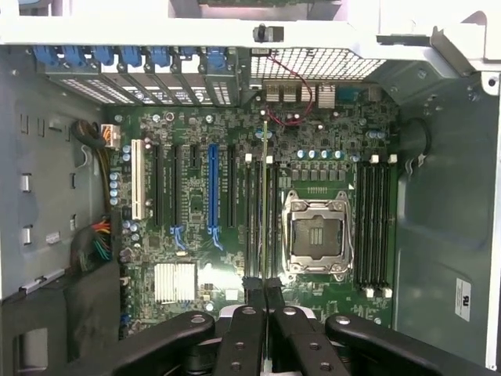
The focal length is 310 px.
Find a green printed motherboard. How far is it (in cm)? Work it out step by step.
Position in the image: (202, 189)
Endpoints: (122, 219), (395, 210)
Size in the image = √((395 - 122)² + (219 - 210)²) = 273 px
Actual size ≈ 30.8 cm
Depth = focal length · actual size / size in the image = 310 · 30.8 / 273 = 35.0 cm
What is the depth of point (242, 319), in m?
0.10
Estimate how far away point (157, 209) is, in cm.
33.9
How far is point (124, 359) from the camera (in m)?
0.08
